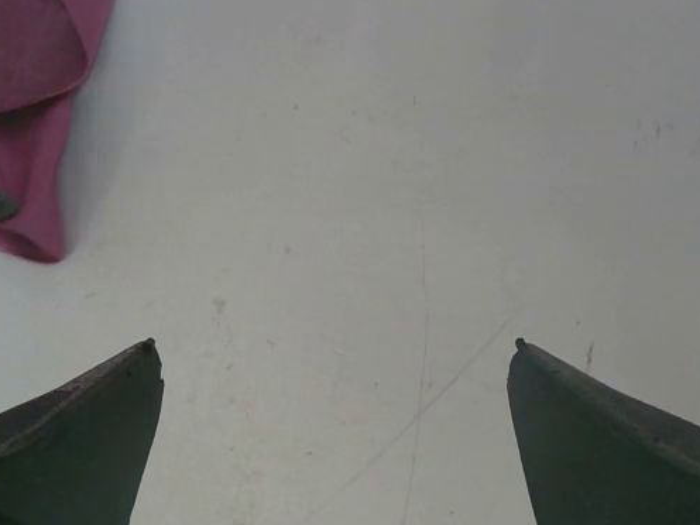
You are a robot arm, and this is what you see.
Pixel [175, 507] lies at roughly 0.442 meters from the camera.
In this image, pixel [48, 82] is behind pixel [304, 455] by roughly 0.168 meters.
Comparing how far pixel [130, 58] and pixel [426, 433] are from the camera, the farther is pixel [130, 58].
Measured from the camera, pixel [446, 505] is 0.403 meters away.
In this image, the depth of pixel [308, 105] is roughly 0.542 meters.
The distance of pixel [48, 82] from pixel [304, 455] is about 0.448 meters.
